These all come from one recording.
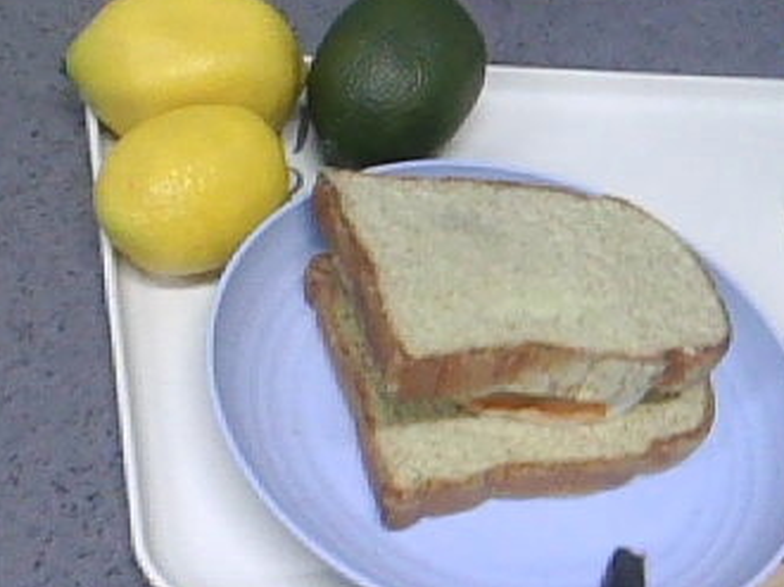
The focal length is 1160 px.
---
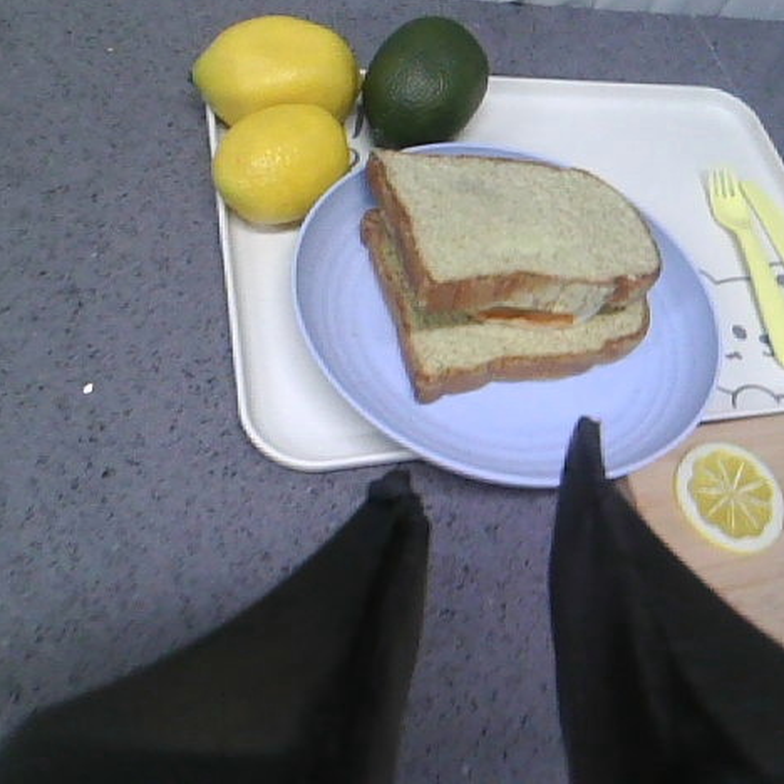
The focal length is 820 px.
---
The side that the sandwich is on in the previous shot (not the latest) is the right.
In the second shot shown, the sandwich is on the right.
